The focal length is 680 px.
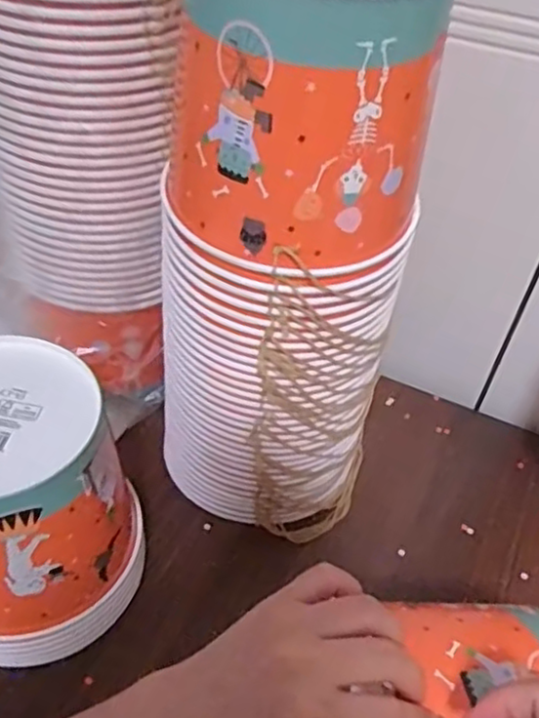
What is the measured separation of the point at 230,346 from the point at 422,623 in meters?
0.199

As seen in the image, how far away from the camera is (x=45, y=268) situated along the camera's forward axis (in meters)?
0.506

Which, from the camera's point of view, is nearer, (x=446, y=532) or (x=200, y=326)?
(x=200, y=326)

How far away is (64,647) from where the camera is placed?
0.454m

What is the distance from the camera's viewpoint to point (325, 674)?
0.280m

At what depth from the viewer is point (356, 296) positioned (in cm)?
41.2

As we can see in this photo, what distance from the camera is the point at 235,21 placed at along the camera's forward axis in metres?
0.323

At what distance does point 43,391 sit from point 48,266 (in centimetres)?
12.4

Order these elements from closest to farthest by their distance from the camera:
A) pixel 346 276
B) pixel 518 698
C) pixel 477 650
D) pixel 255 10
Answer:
pixel 518 698 < pixel 255 10 < pixel 477 650 < pixel 346 276

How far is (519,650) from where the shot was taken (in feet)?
1.166

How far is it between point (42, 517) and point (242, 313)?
0.165 metres

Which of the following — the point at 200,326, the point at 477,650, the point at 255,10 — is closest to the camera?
the point at 255,10

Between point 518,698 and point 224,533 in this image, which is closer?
point 518,698

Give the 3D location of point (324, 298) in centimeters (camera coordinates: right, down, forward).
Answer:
(3.2, -3.4, 39.8)

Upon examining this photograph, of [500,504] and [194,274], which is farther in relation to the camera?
[500,504]

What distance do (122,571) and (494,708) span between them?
0.270 m

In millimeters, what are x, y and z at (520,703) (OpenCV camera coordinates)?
(105, 144, 276)

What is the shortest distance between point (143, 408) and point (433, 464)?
0.892ft

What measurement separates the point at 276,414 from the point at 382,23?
0.241m

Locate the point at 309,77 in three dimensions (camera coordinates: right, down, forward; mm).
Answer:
(18, -128, 325)

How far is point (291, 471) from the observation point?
0.514m

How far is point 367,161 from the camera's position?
35.4 cm

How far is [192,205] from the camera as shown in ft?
1.295
